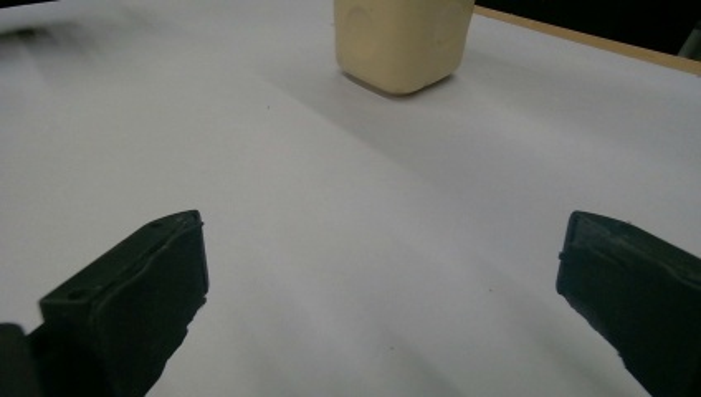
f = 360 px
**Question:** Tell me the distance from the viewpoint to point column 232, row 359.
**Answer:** about 12.7 centimetres

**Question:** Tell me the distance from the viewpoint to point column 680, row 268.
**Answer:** about 6.2 centimetres

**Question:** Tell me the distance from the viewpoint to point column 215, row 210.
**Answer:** about 18.3 centimetres

